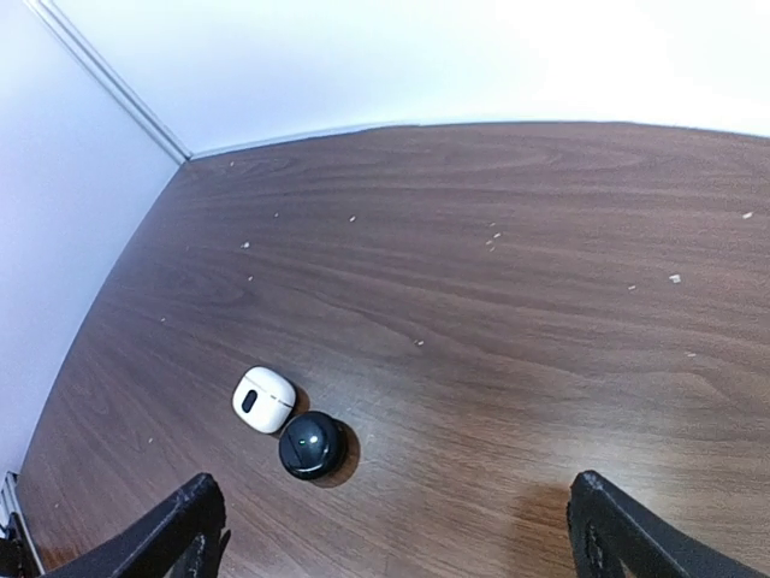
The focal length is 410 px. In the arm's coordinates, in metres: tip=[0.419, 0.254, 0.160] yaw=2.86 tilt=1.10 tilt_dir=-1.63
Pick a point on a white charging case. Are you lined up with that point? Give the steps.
White charging case: pixel (262, 397)
Going straight down, the gripper lands at: (502, 523)
Gap right in the image: about -0.159 m
Gap up in the image: about 0.096 m
Image right, in the arm's axes = (cos(yaw), sin(yaw)) = (cos(2.86), sin(2.86)) = (-0.961, 0.278)
Image up, in the arm's axes = (-sin(yaw), cos(yaw)) = (-0.278, -0.961)
Move = gap right * image right + gap up * image up = -0.159 * (-0.961, 0.278) + 0.096 * (-0.278, -0.961) = (0.126, -0.136) m
New position = tip + move = (0.419, 0.254) + (0.126, -0.136) = (0.545, 0.118) m
Length of the move = sqrt(0.126^2 + (-0.136)^2) = 0.185 m
Lined up (within 0.02 m)? 0.185 >= 0.02, so no
